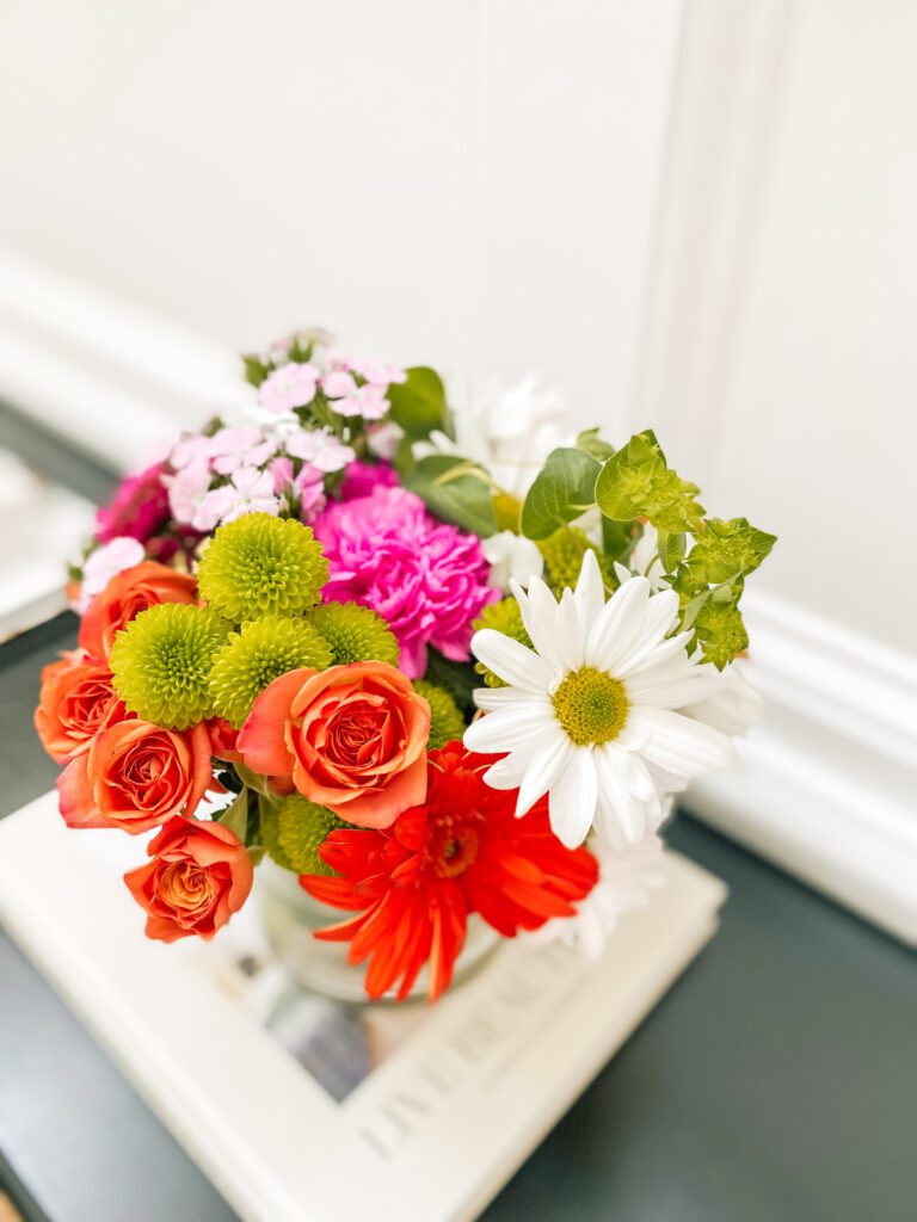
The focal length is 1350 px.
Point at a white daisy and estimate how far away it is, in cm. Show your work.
Position in the image: (595, 708)
Edges: (588, 551), (609, 840)
Apparent span = √((609 − 588)² + (840 − 551)²) = 290 px
Actual span ≈ 8.2 cm
Depth = focal length × actual span / apparent span = 1350 × 8.2 / 290 = 38.2 cm
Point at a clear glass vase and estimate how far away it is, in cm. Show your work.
Position in the image: (333, 957)
Edges: (262, 920), (469, 974)
Apparent span = √((469 − 262)² + (974 − 920)²) = 214 px
Actual span ≈ 8.7 cm
Depth = focal length × actual span / apparent span = 1350 × 8.7 / 214 = 54.9 cm
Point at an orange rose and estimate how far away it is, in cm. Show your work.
Position in the image: (344, 741)
Edges: (251, 711), (424, 763)
Apparent span = √((424 − 251)² + (763 − 711)²) = 181 px
Actual span ≈ 4.9 cm
Depth = focal length × actual span / apparent span = 1350 × 4.9 / 181 = 36.5 cm
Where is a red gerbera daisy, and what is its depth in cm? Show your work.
Position in the image: (447, 876)
Edges: (317, 934), (549, 829)
Apparent span = √((549 − 317)² + (934 − 829)²) = 255 px
Actual span ≈ 8.0 cm
Depth = focal length × actual span / apparent span = 1350 × 8.0 / 255 = 42.4 cm
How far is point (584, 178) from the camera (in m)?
0.570
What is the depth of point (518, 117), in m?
0.576
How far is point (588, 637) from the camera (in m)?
0.386
